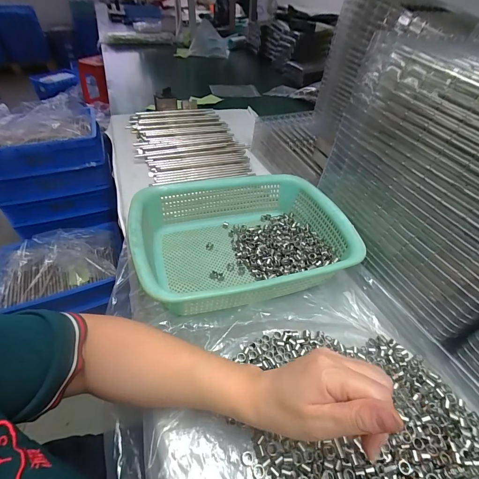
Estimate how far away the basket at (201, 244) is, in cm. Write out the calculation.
Edge pixels: (132, 260), (349, 220)
True span ~ 32.8 cm
Span in the image = sqrt((349 - 132)**2 + (260 - 220)**2) = 221 px
Focal length ~ 280 px
Depth = focal length * true span / span in the image = 280 * 32.8 / 221 = 41.6 cm
